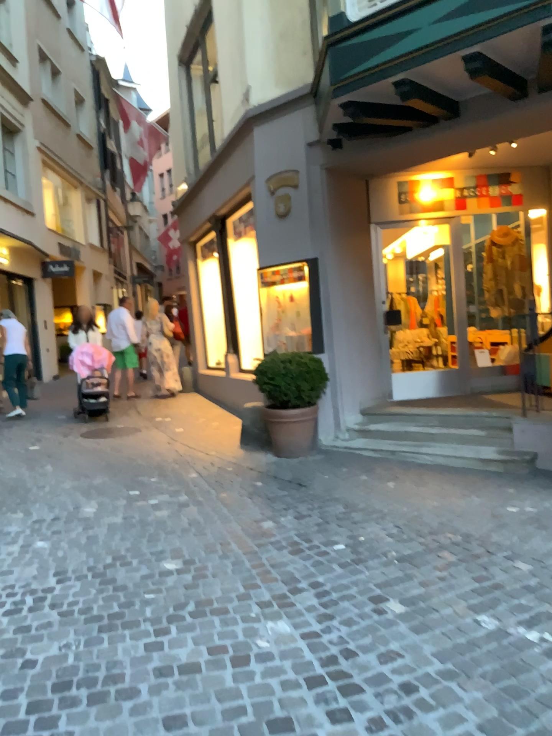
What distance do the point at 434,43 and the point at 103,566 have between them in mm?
3995

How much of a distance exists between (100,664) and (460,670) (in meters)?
1.39

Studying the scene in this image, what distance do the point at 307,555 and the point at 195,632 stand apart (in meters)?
0.96

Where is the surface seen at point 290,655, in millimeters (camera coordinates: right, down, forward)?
(62, 1170, 2439)

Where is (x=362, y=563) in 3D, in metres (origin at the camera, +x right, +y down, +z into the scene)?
(0.47, 1.09, 3.29)

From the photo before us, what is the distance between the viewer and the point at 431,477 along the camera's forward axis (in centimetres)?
500

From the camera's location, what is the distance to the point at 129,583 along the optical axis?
3174mm

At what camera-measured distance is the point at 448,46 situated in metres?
4.21

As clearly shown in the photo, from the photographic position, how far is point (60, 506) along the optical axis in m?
4.54

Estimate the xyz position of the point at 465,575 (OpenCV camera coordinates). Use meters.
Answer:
(0.96, 1.08, 3.09)

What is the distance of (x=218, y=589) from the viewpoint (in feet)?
10.0

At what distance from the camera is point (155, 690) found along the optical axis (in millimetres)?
2256

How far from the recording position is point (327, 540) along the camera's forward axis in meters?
3.65

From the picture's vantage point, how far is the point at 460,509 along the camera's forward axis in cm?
411

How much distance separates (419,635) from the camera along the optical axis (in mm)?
2537
